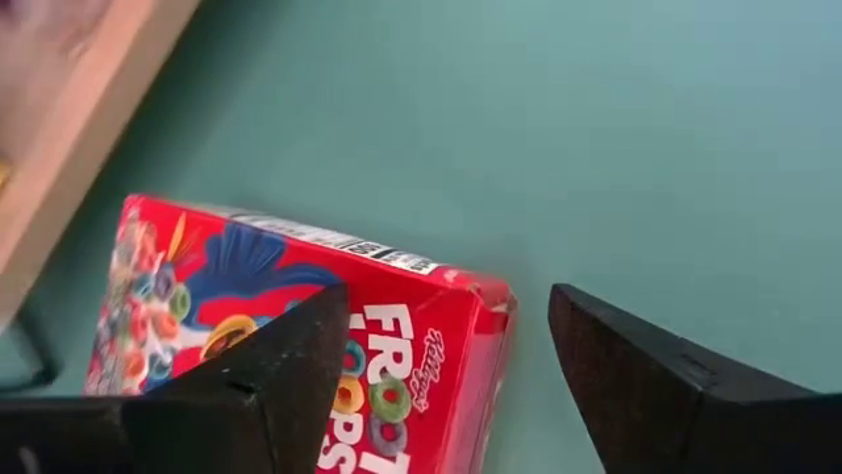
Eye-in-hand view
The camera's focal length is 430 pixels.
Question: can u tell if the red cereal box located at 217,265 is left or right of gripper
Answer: left

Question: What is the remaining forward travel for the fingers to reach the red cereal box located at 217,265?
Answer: roughly 0.9in

